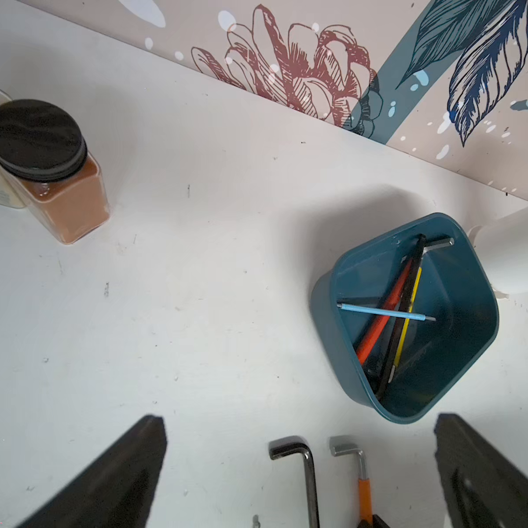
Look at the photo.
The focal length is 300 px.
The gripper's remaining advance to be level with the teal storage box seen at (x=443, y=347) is 0.23 m.
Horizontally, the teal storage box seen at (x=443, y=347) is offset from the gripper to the right.
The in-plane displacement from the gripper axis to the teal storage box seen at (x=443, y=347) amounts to 0.19 m to the right and 0.18 m down.
